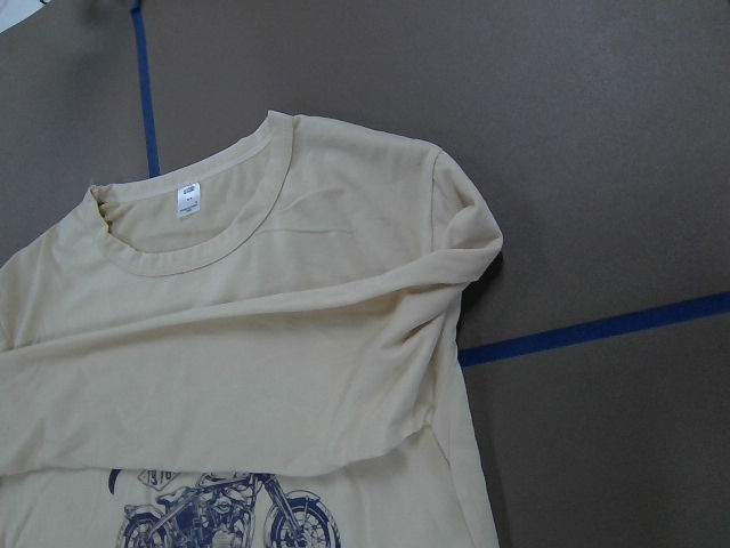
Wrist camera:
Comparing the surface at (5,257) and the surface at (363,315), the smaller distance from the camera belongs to the surface at (363,315).
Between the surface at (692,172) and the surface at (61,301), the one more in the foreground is the surface at (692,172).
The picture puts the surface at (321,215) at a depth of 0.357 m.
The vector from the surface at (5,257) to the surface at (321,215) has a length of 0.313 m.
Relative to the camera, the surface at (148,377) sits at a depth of 0.383 m.
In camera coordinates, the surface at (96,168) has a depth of 0.443 m.
